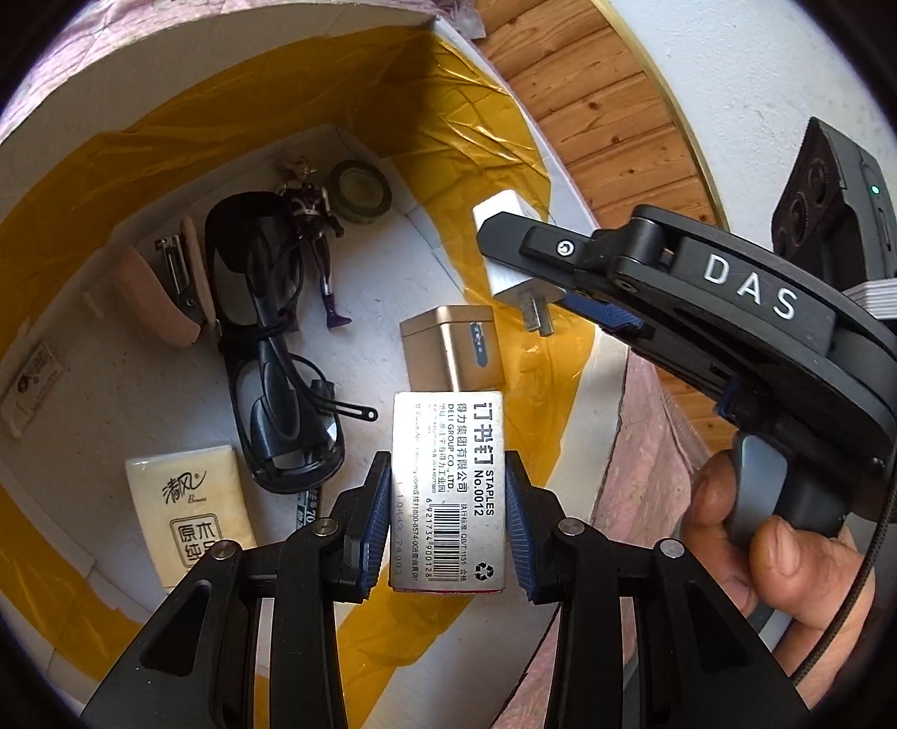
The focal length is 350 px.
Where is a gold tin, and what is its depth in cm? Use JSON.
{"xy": [452, 348], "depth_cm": 19.0}
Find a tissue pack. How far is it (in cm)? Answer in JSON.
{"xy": [188, 516], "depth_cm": 10.5}
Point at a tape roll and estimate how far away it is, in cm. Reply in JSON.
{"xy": [360, 191], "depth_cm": 20.4}
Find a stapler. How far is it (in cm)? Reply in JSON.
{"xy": [169, 292], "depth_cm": 11.5}
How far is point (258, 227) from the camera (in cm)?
14.1
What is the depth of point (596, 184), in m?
0.48
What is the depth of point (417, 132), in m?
0.18
